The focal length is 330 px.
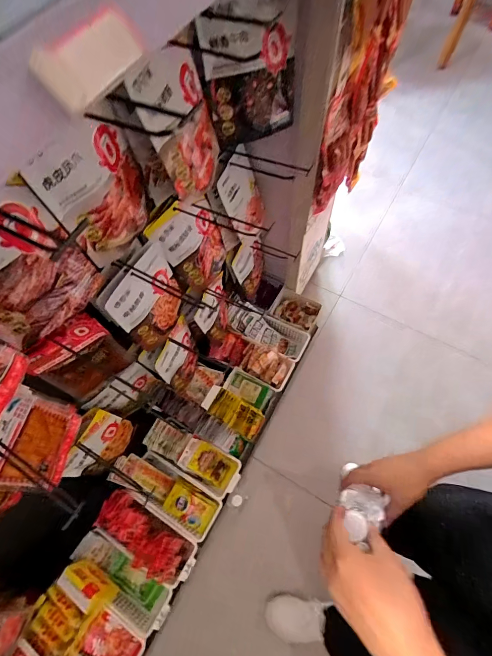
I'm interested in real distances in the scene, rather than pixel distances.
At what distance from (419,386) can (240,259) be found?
3.154ft

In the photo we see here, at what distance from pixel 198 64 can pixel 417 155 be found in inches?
71.80

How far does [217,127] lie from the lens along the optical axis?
26.59 inches

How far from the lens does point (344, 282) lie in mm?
1726

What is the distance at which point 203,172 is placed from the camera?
0.627 meters

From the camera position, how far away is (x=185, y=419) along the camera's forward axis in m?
1.083

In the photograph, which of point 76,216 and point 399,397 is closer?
point 76,216

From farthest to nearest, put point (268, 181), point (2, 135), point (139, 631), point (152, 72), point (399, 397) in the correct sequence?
point (399, 397)
point (139, 631)
point (268, 181)
point (152, 72)
point (2, 135)

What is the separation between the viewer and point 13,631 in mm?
758

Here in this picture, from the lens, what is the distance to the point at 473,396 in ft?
4.442

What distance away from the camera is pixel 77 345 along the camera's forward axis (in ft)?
2.074

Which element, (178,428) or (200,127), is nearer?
(200,127)

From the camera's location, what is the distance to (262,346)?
1.165 metres

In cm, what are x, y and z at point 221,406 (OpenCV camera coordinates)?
(-7.7, 24.9, 104.5)

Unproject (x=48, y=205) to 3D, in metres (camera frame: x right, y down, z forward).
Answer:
(-0.265, -0.164, 0.445)

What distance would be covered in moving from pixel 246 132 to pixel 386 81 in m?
0.478

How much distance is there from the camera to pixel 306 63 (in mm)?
599

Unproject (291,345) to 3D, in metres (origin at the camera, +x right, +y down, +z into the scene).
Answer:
(0.171, 0.066, 1.257)

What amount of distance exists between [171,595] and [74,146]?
42.55 inches

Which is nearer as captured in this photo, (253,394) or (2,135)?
(2,135)

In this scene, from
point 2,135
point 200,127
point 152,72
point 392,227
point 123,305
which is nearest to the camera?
point 2,135

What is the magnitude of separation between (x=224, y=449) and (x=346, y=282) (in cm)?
110.7

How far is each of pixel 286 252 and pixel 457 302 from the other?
154.8 centimetres
